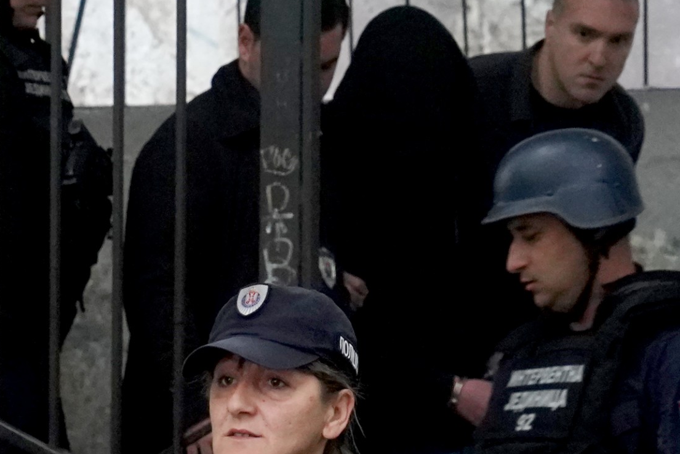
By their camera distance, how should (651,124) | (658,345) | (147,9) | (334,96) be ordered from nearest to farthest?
(658,345) < (334,96) < (651,124) < (147,9)

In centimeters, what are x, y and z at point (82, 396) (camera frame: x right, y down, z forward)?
(-86, 57, 1164)

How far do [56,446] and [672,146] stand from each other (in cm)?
468

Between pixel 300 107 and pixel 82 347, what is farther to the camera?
pixel 82 347

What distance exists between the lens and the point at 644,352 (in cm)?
648

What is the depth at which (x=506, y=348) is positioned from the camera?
7.14 metres

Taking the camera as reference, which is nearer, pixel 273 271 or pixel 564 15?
pixel 273 271

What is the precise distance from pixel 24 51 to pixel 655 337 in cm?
241

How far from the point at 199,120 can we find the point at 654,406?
7.70 feet

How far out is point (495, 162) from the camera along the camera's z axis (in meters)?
8.80

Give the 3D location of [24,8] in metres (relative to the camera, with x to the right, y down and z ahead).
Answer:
(-0.77, -0.53, 8.45)

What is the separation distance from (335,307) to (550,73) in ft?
12.4

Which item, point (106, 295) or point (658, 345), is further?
point (106, 295)

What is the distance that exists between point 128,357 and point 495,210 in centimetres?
145

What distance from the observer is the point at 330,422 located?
5.34 m

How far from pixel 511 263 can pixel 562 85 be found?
6.51 feet

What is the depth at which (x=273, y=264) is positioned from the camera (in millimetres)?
7038

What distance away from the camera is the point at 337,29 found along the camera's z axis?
906cm

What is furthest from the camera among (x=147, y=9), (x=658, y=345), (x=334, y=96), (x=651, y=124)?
(x=147, y=9)

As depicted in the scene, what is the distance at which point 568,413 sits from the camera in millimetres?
6548

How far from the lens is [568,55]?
29.7ft

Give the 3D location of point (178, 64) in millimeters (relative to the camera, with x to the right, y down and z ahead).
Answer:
(-322, -323, 6917)

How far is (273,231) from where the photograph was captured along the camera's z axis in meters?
7.04
